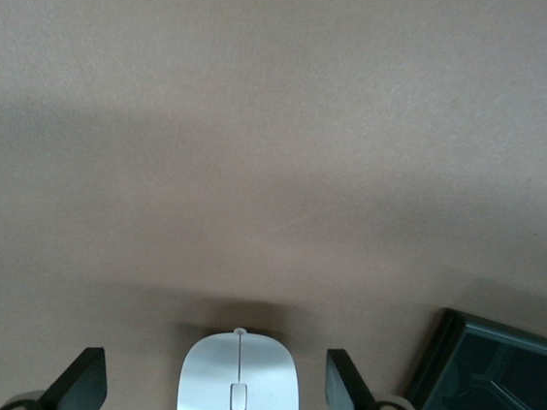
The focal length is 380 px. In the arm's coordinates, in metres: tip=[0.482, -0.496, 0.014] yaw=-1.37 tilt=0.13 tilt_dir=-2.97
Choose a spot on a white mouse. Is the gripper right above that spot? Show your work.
White mouse: pixel (237, 399)
Going straight down, the gripper lands at: (216, 370)
Gap right in the image ≈ 0.009 m
Gap up in the image ≈ -0.013 m
Image right, in the arm's axes = (cos(yaw), sin(yaw)) = (cos(-1.37), sin(-1.37)) = (0.199, -0.980)
Image up, in the arm's axes = (-sin(yaw), cos(yaw)) = (0.980, 0.199)
Move = gap right × image right + gap up × image up = 0.009 × (0.199, -0.980) + (-0.013) × (0.980, 0.199) = (-0.011, -0.011) m
New position = tip + move = (0.482, -0.496) + (-0.011, -0.011) = (0.471, -0.507) m
Distance to move = √((-0.011)² + (-0.011)²) = 0.016 m
Lined up (within 0.02 m)? 0.016 < 0.02, so yes
